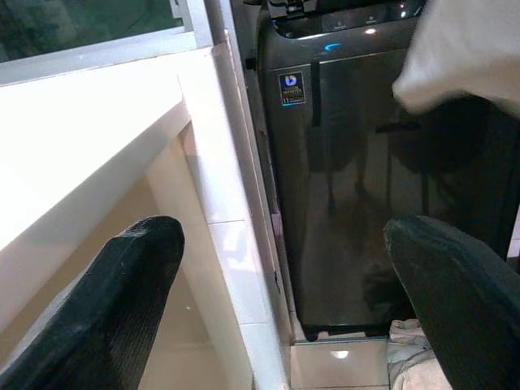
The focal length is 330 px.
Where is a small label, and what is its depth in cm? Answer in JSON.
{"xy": [291, 83], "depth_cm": 63.9}
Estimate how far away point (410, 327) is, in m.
0.904
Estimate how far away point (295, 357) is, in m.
0.944
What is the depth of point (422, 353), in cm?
81.8
